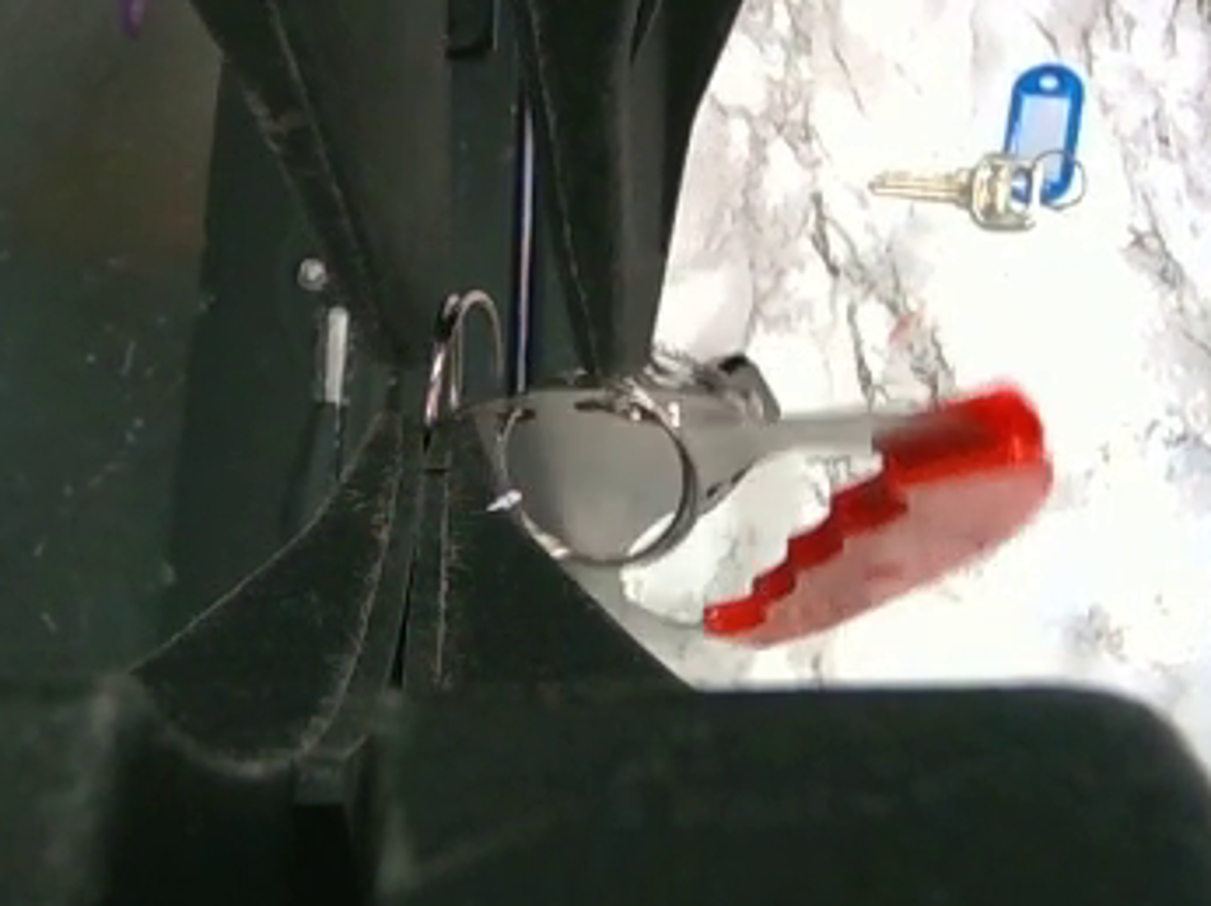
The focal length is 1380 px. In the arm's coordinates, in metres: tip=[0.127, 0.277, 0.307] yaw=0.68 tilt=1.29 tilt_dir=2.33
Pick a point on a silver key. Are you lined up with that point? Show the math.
Silver key: pixel (995, 190)
Where the gripper would land if lowered vertically: (750, 702)
Gap right in the picture ~ 0.092 m
Gap up in the picture ~ 0.154 m
Picture right, in the arm's axes = (cos(yaw), sin(yaw)) = (cos(0.68), sin(0.68)) = (0.778, 0.629)
Picture up, in the arm's axes = (-sin(yaw), cos(yaw)) = (-0.629, 0.778)
Move = gap right * picture right + gap up * picture up = 0.092 * (0.778, 0.629) + 0.154 * (-0.629, 0.778) = (-0.025, 0.178) m
Goal = tip + move = (0.127, 0.277) + (-0.025, 0.178) = (0.102, 0.455) m
Length of the move = sqrt((-0.025)**2 + 0.178**2) = 0.180 m
Lined up (within 0.02 m)? 0.180 >= 0.02, so no
